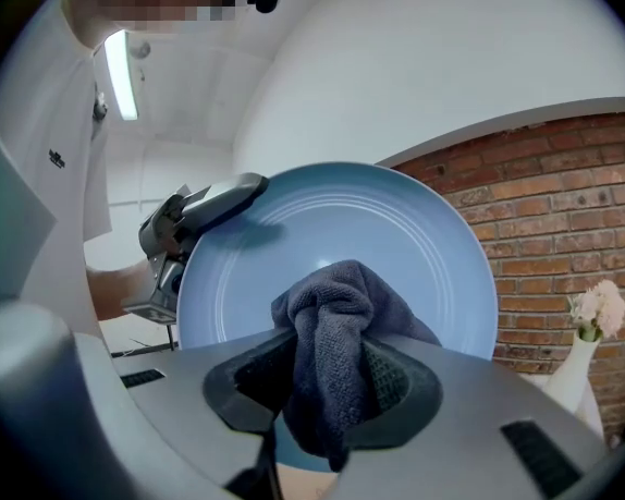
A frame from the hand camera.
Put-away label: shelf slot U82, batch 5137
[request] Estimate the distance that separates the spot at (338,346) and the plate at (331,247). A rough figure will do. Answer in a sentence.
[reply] The actual distance between the spot at (338,346) and the plate at (331,247) is close to 11 cm.
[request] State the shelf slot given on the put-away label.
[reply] The shelf slot is U82.
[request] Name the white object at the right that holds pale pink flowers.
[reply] It is a vase.
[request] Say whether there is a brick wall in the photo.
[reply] Yes, there is a brick wall on the right side.
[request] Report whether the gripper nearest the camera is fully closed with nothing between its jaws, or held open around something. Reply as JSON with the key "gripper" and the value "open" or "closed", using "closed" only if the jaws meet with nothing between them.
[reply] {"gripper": "open"}
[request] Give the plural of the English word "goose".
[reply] Geese
